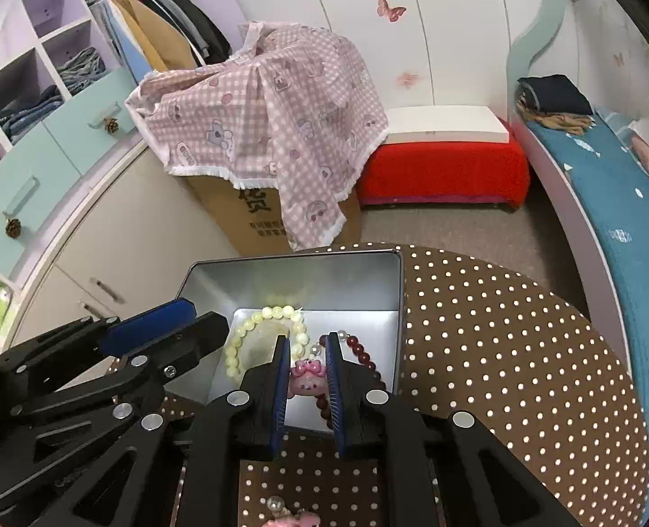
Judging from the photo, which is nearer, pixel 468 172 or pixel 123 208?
pixel 123 208

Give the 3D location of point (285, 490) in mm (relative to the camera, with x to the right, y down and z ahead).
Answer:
(-22, 143, 132)

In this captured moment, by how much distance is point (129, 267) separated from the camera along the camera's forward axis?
0.659 m

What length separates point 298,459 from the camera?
0.477ft

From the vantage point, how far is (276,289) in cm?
19.4

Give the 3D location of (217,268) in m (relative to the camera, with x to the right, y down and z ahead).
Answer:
(-0.074, 0.003, 0.183)

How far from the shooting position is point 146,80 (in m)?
0.572

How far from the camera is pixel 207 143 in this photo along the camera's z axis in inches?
26.39

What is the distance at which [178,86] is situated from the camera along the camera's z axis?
26.73 inches

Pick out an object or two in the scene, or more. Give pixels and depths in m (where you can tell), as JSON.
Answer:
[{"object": "worktop", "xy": [491, 339], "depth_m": 0.160}, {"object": "red bracelet", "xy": [358, 351]}, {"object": "tin", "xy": [292, 267], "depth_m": 0.170}, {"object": "pink charm", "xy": [306, 379], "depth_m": 0.114}]

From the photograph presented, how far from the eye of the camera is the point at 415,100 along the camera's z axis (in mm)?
1126

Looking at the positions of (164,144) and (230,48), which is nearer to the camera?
(164,144)

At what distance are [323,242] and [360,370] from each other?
64.7 centimetres

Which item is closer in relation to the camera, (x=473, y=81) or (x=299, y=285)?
(x=299, y=285)

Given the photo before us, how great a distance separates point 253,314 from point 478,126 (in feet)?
3.753

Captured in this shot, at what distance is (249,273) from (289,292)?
31 millimetres

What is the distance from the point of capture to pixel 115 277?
2.008ft

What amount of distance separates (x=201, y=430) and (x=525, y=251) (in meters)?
1.252
